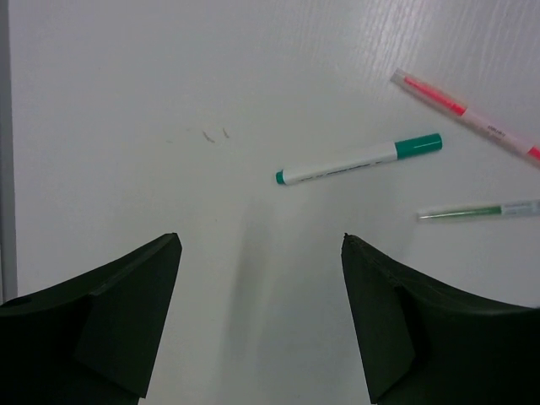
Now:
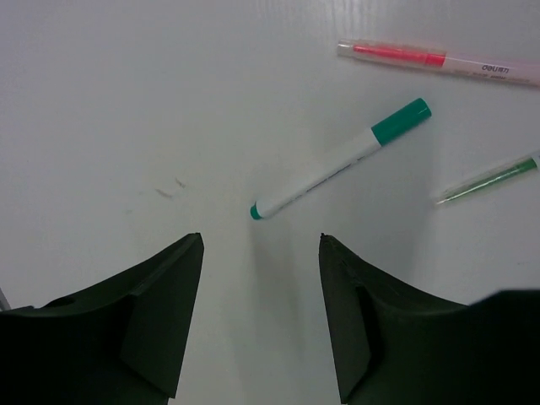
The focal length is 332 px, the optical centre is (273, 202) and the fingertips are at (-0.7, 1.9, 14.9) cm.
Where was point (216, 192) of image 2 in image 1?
[253, 151]
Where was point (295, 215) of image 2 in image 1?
[310, 190]
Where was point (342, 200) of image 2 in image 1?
[351, 190]
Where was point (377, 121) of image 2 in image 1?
[401, 139]
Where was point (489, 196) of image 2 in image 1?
[463, 224]
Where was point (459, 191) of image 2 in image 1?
[440, 213]
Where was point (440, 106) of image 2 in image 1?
[450, 145]
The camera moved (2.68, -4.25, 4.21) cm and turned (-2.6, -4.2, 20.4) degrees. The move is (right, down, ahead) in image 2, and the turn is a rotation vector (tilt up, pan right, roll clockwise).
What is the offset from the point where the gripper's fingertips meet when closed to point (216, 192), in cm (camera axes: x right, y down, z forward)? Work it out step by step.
Same point in image 1: (253, 151)
Lens distortion: small
Without the rotation = (253, 151) rotated by (2.6, 4.2, -20.4) degrees = (258, 142)
Disparity in y = 142 - 192 = -50 px
Pixels from centre = 142 - 202 = -60 px
Depth = (focal length * move down - pixels from centre * move ahead) / disparity = (332 * (-4.25) - (-60) * 4.21) / (-50) = (-1411 - (-252.6)) / (-50) = -1158.4 / (-50) = 23.2 cm
Right of the camera = (x - centre x) * depth / focal length = (216 - 273) * 23.2 / 332 = -4.0 cm
Down from the camera = (y - centre y) * depth / focal length = (192 - 202) * 23.2 / 332 = -0.7 cm
Offset = (right, down, depth) - fingertips = (-4.0, -0.7, 23.2) - (-0.7, 1.9, 14.9) = (-3.3, -2.6, 8.3) cm
Between the fingers? no
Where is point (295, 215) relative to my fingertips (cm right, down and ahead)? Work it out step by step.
Same point in image 1: (310, 190)
Lens distortion: small
Without the rotation = (310, 190) rotated by (2.6, 4.2, -20.4) degrees = (325, 158)
Disparity in y = 158 - 215 = -57 px
Pixels from centre = 158 - 202 = -44 px
Depth = (focal length * move down - pixels from centre * move ahead) / disparity = (332 * (-4.25) - (-44) * 4.21) / (-57) = (-1411 - (-185.24)) / (-57) = -1225.76 / (-57) = 21.5 cm
Right of the camera = (x - centre x) * depth / focal length = (295 - 273) * 21.5 / 332 = 1.4 cm
Down from the camera = (y - centre y) * depth / focal length = (215 - 202) * 21.5 / 332 = 0.8 cm
Offset = (right, down, depth) - fingertips = (1.4, 0.8, 21.5) - (-0.7, 1.9, 14.9) = (2.1, -1.1, 6.6) cm
Between the fingers? no
